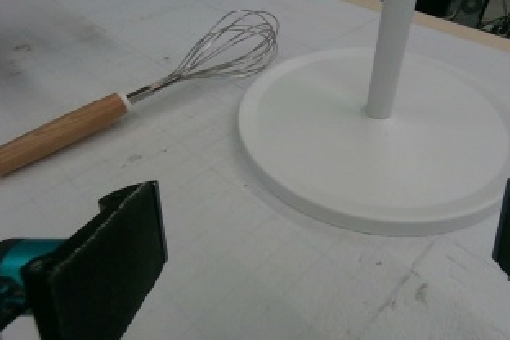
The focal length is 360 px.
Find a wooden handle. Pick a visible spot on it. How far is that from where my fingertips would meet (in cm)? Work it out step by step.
Where the fingertips would meet: at (318, 206), depth ≈ 11.2 cm
Wooden handle: at (95, 116), depth ≈ 24.6 cm
Ahead = object depth − fingertip depth = 24.6 − 11.2 = 13.4 cm
Right of the fingertips ≈ -14.4 cm
Down from the fingertips ≈ -5.3 cm
Distance = √(ahead² + right² + down²) = √(13.4² + (-14.4)² + (-5.3)²) = 20.4 cm
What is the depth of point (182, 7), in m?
0.441
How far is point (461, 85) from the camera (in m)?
0.286
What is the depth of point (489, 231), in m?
0.199
